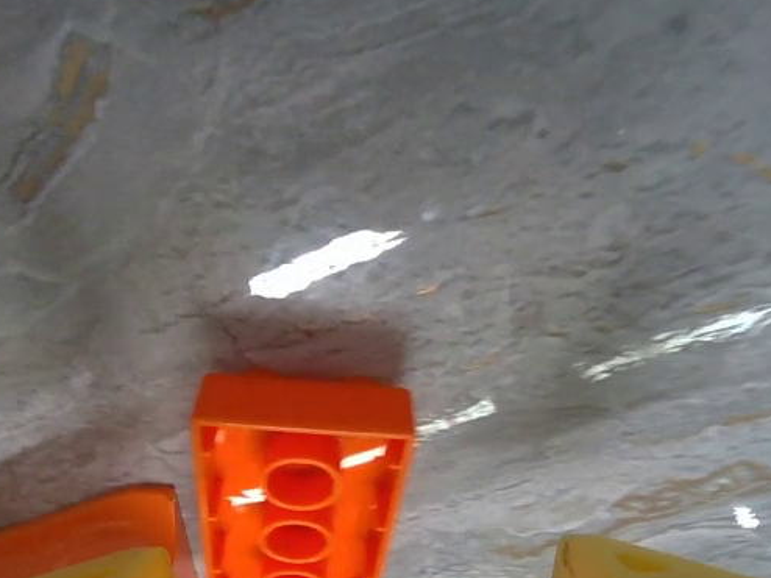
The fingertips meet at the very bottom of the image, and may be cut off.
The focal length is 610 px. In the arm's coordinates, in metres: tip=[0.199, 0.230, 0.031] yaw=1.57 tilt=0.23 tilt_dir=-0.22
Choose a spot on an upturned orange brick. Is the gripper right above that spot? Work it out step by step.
Upturned orange brick: pixel (303, 503)
Where the gripper would land: (365, 509)
Gap right in the picture ≈ -0.010 m
Gap up in the picture ≈ 0.007 m
Picture right, in the arm's axes = (cos(yaw), sin(yaw)) = (cos(1.57), sin(1.57)) = (0.001, 1.000)
Picture up, in the arm's axes = (-sin(yaw), cos(yaw)) = (-1.000, 0.001)
Move = gap right * picture right + gap up * picture up = -0.010 * (0.001, 1.000) + 0.007 * (-1.000, 0.001) = (-0.007, -0.010) m
Goal = tip + move = (0.199, 0.230) + (-0.007, -0.010) = (0.192, 0.220) m
Length of the move = sqrt((-0.007)^2 + (-0.010)^2) = 0.012 m
Lined up (within 0.02 m)? 0.012 < 0.02, so yes
